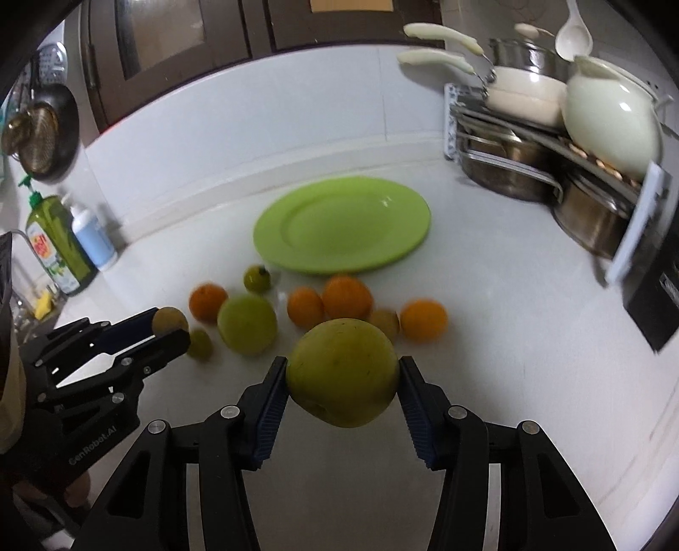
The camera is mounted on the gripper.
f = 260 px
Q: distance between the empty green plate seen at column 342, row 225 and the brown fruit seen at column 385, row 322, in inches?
6.6 inches.
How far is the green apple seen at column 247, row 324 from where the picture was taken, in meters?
0.185 meters.
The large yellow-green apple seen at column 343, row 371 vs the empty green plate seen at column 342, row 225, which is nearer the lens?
The large yellow-green apple.
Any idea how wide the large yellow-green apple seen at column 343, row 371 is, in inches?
1.8 inches.
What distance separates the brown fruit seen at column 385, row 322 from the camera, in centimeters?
19.1 centimeters.
